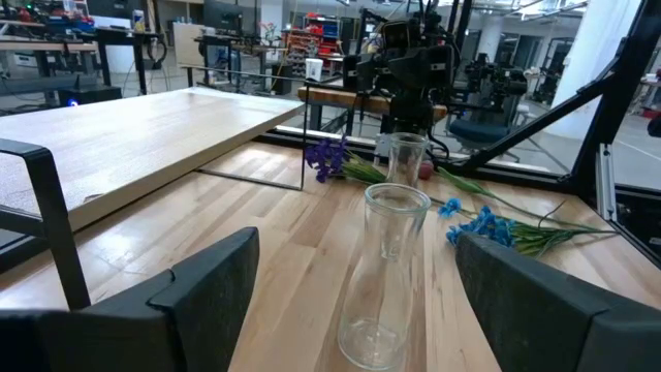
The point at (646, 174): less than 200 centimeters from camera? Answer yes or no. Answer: no
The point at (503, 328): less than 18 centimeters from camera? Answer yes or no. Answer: yes
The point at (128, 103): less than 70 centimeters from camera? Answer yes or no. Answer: yes
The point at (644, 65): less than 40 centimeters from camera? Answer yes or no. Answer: no
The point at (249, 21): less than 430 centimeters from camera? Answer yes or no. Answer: yes
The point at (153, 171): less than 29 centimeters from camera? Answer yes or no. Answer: yes
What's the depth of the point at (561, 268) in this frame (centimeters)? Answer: 42.4 centimeters
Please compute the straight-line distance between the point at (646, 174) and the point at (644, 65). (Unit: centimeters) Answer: 311.2 centimeters
